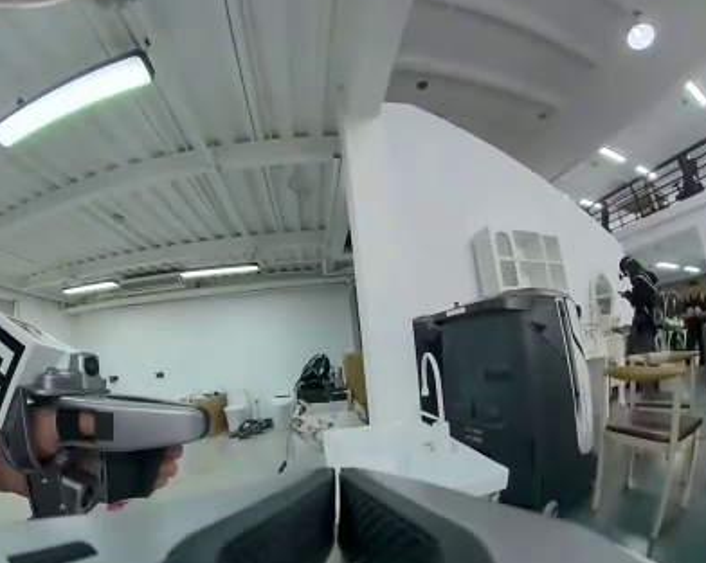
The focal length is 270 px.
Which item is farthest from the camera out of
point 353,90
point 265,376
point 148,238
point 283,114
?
point 265,376

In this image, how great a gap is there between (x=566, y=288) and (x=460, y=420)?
2.253 meters

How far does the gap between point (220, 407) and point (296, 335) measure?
74.04 inches

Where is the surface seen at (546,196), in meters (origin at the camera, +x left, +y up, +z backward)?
(-2.371, 1.127, -3.017)

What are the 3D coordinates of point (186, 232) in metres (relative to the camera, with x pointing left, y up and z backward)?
(2.197, 0.724, -3.303)

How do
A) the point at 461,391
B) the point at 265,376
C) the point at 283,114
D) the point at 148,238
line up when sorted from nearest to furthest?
the point at 461,391, the point at 283,114, the point at 148,238, the point at 265,376

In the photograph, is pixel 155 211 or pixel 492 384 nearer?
pixel 492 384

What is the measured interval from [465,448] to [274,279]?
182.49 inches

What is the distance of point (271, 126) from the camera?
205.3 cm

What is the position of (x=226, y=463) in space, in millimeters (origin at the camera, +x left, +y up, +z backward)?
(1475, -2052, -2466)

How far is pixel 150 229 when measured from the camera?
296.4cm

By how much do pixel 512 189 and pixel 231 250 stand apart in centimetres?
367.6

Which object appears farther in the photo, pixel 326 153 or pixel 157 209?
pixel 157 209

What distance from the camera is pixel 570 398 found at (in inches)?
37.32

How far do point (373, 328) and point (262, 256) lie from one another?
11.112 feet

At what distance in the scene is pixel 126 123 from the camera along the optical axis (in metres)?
1.587

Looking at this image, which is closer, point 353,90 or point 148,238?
point 353,90

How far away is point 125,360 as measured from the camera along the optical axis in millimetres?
4107

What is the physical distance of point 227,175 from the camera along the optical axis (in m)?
2.421

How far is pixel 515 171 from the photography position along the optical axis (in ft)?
10.096

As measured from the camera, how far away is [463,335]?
1.238 meters

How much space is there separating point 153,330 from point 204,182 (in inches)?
140.73

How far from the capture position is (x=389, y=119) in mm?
2964
